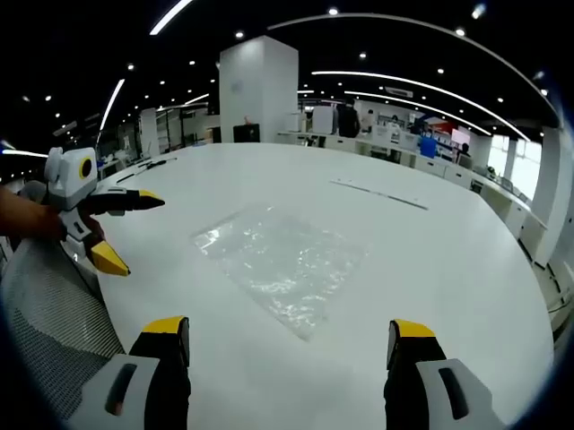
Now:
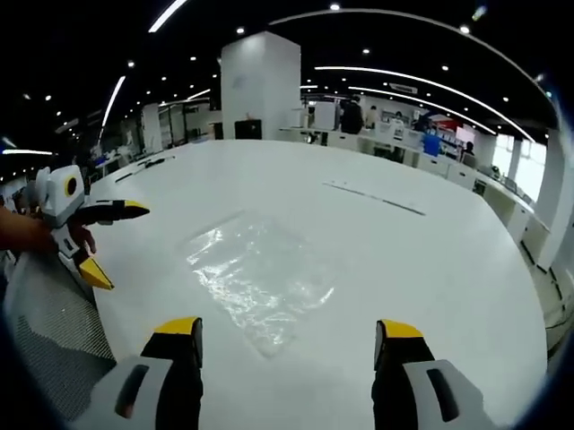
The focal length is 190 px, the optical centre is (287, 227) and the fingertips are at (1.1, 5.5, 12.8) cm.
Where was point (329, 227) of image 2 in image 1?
[342, 218]
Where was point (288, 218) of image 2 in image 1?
[300, 210]
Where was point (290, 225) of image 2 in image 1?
[303, 217]
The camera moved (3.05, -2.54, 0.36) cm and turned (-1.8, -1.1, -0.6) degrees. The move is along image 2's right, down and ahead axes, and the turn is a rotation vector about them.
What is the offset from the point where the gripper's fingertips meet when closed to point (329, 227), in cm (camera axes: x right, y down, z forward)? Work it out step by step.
In image 1: (342, 218)
Lens distortion: small
Corrected for the turn = (342, 218) rotated by (1.8, 1.1, 0.6) degrees = (346, 213)
Shift in x = 346 - 329 = 17 px
Pixels from centre = 346 - 287 = 59 px
Depth = (focal length * move right - pixels from centre * move ahead) / shift = (190 * 3.05 - 59 * 0.36) / 17 = (579.5 - 21.24) / 17 = 558.26 / 17 = 32.8 cm
Right of the camera: about 7.4 cm
Down from the camera: about -0.1 cm
From the fingertips = (right, down, depth) - fingertips = (7.4, -0.1, 32.8) - (1.1, 5.5, 12.8) = (6.3, -5.6, 20.0) cm
Between the fingers? no
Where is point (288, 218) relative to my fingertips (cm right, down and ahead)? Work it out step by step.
In image 1: (300, 210)
Lens distortion: small
Corrected for the turn = (300, 210) rotated by (1.8, 1.1, 0.6) degrees = (304, 204)
Shift in x = 304 - 288 = 16 px
Pixels from centre = 304 - 287 = 17 px
Depth = (focal length * move right - pixels from centre * move ahead) / shift = (190 * 3.05 - 17 * 0.36) / 16 = (579.5 - 6.12) / 16 = 573.38 / 16 = 35.8 cm
Right of the camera = (x - centre x) * depth / focal length = (288 - 287) * 35.8 / 190 = 0.2 cm
Down from the camera = (y - centre y) * depth / focal length = (218 - 227) * 35.8 / 190 = -1.7 cm
From the fingertips = (right, down, depth) - fingertips = (0.2, -1.7, 35.8) - (1.1, 5.5, 12.8) = (-0.9, -7.2, 23.0) cm
Between the fingers? no
